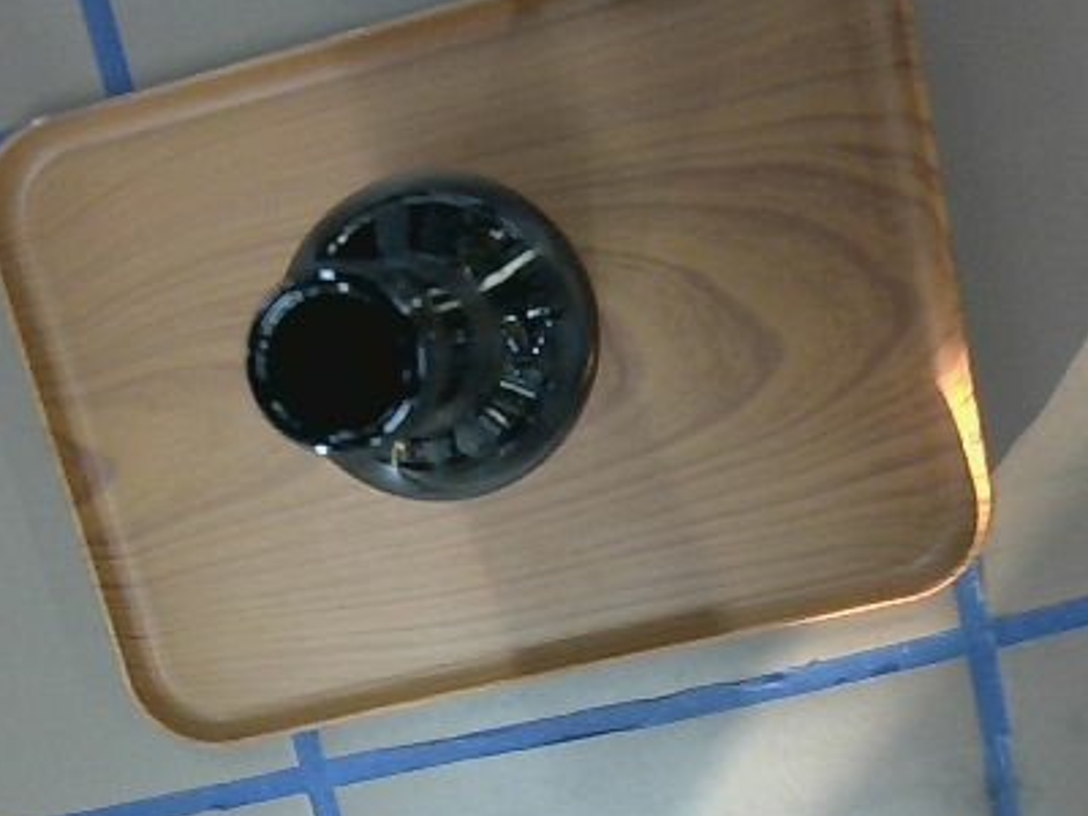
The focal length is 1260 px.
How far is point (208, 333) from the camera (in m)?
0.432
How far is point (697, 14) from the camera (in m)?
0.400
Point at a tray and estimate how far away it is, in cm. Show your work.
Pixel: (705, 104)
Edge pixels: (49, 427), (946, 237)
Size in the image = sqrt((946 - 49)**2 + (427 - 237)**2) = 917 px
Real size ~ 31.0 cm
Distance = focal length * real size / size in the image = 1260 * 31.0 / 917 = 42.6 cm
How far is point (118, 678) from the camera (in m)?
0.463
